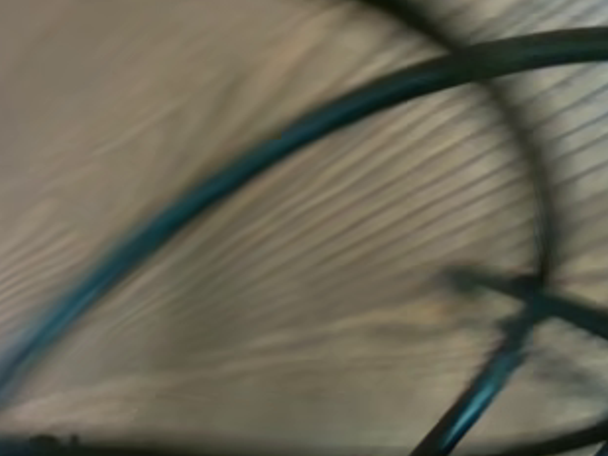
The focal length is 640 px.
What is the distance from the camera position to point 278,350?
1.016 feet

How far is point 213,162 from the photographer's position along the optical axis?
0.32 m

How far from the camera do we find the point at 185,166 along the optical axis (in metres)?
0.34

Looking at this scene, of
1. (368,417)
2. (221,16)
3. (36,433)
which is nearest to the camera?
(368,417)

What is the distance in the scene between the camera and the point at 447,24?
0.741 feet

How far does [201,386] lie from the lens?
0.35m

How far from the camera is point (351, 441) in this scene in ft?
0.94

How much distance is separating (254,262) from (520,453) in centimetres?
14.9

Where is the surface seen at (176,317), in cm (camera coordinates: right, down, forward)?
(-6.8, 4.9, 36.1)

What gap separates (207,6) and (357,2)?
0.09 m

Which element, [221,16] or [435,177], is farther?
[221,16]

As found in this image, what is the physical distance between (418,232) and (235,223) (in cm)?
10.5

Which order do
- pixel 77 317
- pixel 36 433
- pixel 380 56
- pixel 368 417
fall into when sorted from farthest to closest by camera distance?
1. pixel 36 433
2. pixel 77 317
3. pixel 368 417
4. pixel 380 56

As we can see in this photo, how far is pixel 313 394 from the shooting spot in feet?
0.98

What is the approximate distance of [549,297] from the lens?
213 mm

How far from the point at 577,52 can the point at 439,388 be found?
13.7 cm

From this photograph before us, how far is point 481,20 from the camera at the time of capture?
0.22 metres

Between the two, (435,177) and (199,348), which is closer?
(435,177)

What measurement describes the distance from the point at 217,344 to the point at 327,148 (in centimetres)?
12.8

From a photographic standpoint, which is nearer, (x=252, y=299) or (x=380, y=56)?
(x=380, y=56)

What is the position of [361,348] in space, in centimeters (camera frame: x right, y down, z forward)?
(2.5, 5.2, 27.5)

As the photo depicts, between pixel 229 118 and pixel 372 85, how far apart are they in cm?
8.5

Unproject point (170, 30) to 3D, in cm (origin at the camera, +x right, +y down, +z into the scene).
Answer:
(-6.5, -9.8, 33.0)
